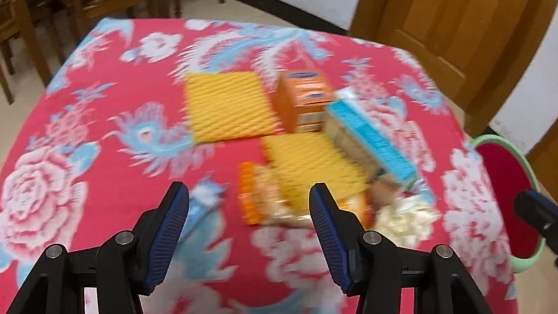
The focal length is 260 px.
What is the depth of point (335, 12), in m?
1.332
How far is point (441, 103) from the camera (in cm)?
30.7
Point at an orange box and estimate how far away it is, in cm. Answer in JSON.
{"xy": [304, 92], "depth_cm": 21.6}
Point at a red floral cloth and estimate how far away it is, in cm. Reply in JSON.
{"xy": [246, 300], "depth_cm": 14.1}
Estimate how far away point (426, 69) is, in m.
1.299
